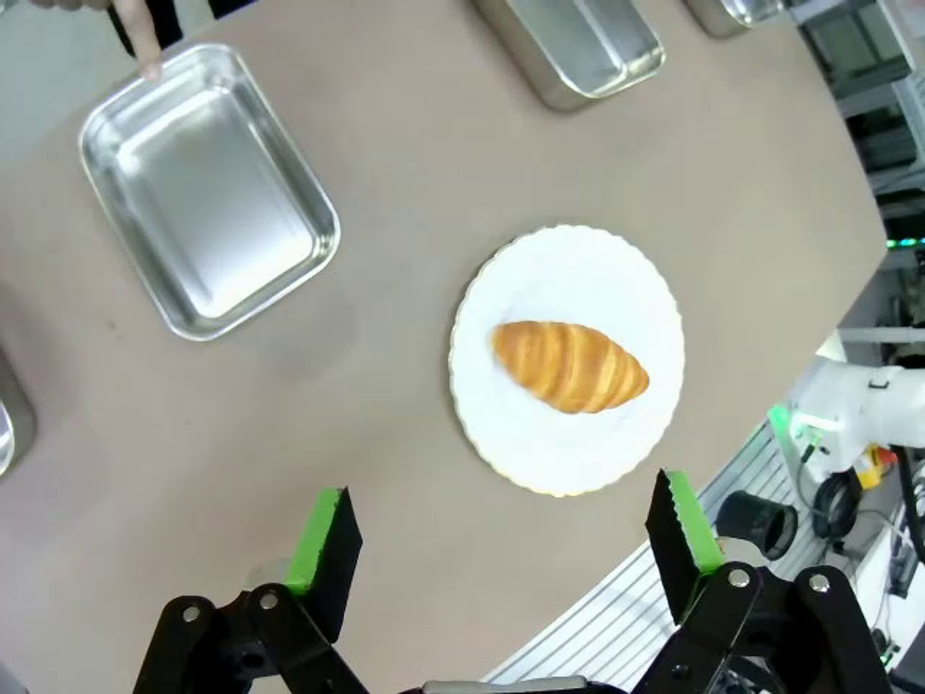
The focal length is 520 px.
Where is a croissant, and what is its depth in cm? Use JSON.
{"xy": [571, 365], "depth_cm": 38.8}
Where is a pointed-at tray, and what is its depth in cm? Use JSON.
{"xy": [210, 203], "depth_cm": 33.3}
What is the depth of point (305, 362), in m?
0.371
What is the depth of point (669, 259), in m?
0.466
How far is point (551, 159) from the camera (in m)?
0.424
